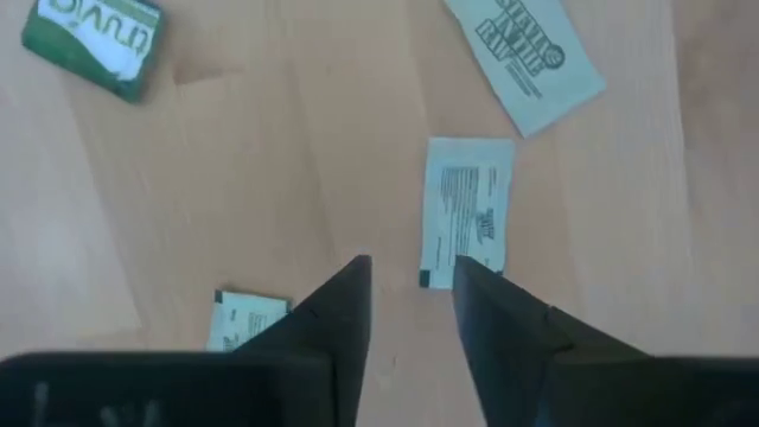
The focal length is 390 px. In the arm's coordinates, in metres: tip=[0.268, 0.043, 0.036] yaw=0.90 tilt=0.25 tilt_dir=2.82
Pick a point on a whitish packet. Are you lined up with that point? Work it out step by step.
Whitish packet: at (467, 212)
Going straight down, the gripper lands at: (415, 249)
Offset right in the image ≈ 0.019 m
Offset up in the image ≈ 0.014 m
Image right, in the arm's axes = (cos(yaw), sin(yaw)) = (cos(0.90), sin(0.90)) = (0.622, 0.783)
Image up, in the arm's axes = (-sin(yaw), cos(yaw)) = (-0.783, 0.622)
Move = offset right * image right + offset up * image up = 0.019 * (0.622, 0.783) + 0.014 * (-0.783, 0.622) = (0.001, 0.024) m
New position = tip + move = (0.268, 0.043) + (0.001, 0.024) = (0.269, 0.067) m
Length of the move = sqrt(0.001^2 + 0.024^2) = 0.024 m
Lined up (within 0.02 m)? 0.024 >= 0.02, so no
